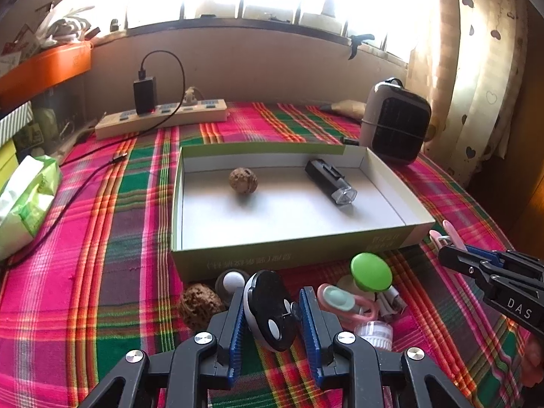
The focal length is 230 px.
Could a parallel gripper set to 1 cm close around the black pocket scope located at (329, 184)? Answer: No.
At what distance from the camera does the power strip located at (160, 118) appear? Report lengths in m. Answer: About 0.328 m.
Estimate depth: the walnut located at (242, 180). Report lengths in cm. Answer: About 21.0 cm.
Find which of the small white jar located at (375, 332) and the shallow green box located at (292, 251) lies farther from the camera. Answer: The shallow green box.
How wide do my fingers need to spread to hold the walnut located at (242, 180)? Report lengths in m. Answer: About 0.027 m.
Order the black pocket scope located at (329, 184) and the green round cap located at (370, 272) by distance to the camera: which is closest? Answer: The green round cap.
